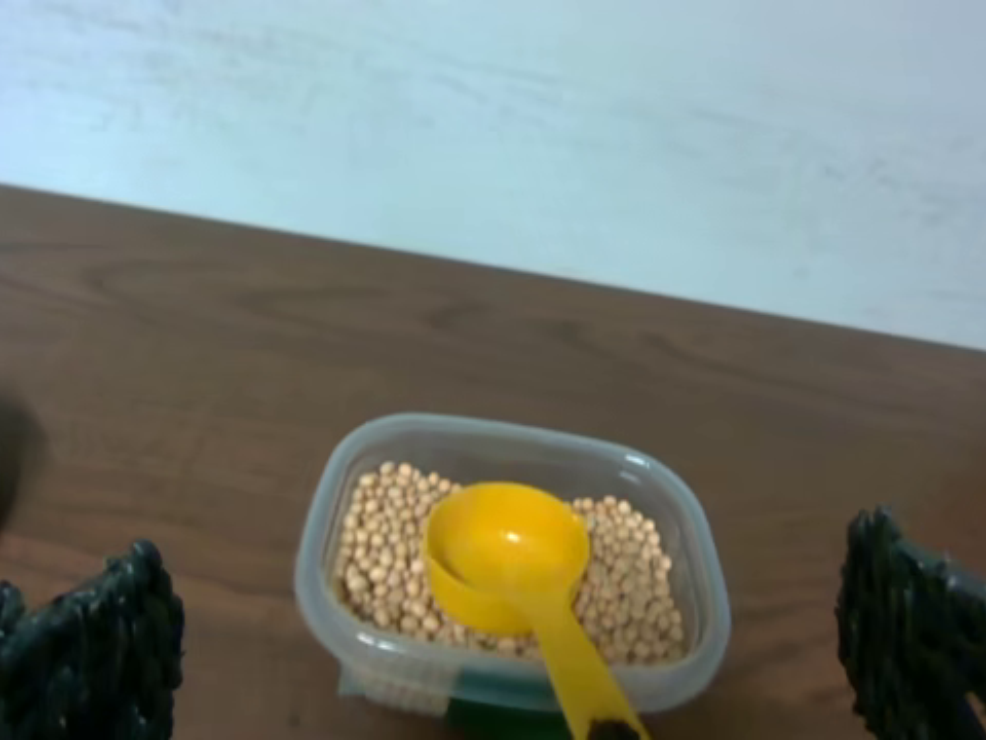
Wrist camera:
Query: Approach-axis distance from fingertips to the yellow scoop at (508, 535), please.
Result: 15.5 cm
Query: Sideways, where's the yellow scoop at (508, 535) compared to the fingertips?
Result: right by 0.7 cm
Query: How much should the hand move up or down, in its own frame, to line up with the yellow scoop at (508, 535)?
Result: down by 11.1 cm
